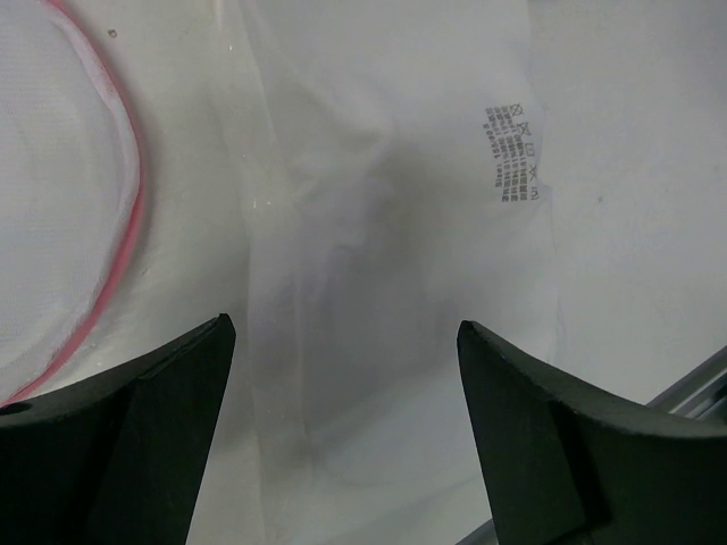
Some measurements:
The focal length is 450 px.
range offset pixel <131, 302> behind pixel <556, 460>	3.7 in
pixel <158, 83> / pixel <48, 201> distance	2.3 in
camera-nearest of pixel <48, 201> and pixel <557, 488>	pixel <557, 488>
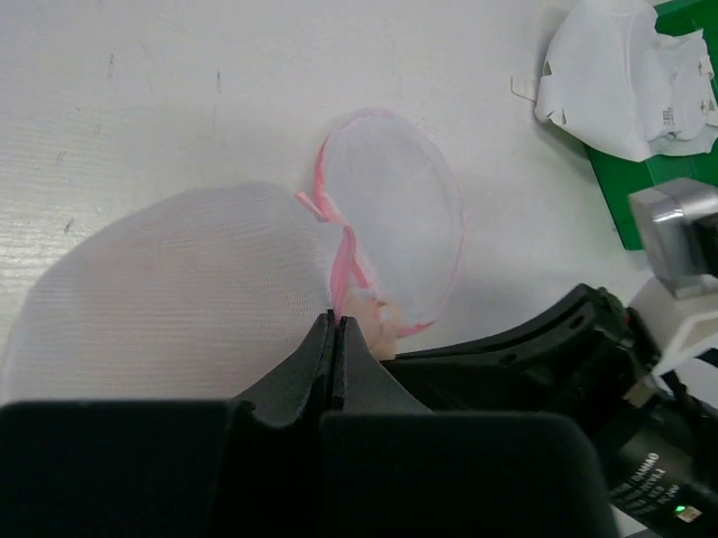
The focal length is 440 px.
range offset pixel <432, 291> behind pixel <655, 256>	7.6 in
pixel <76, 361> / pixel <564, 341> distance	9.9 in
camera-nearest of pixel <367, 237> and pixel <137, 243>	pixel <137, 243>
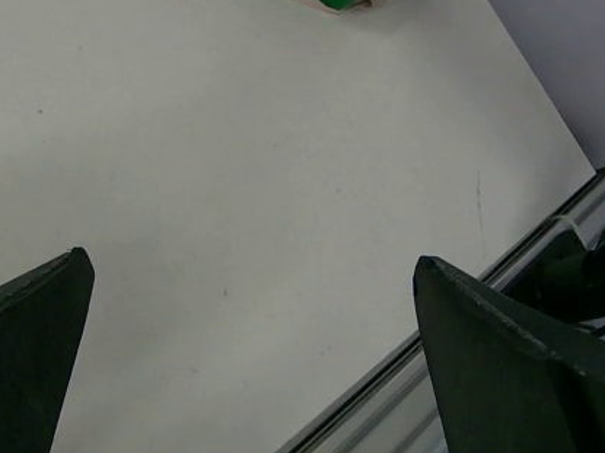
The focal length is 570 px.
pixel <591, 124> / pixel <280, 156> distance	19.9 in
camera-nearest of pixel <32, 345> and pixel <381, 268>	pixel <32, 345>
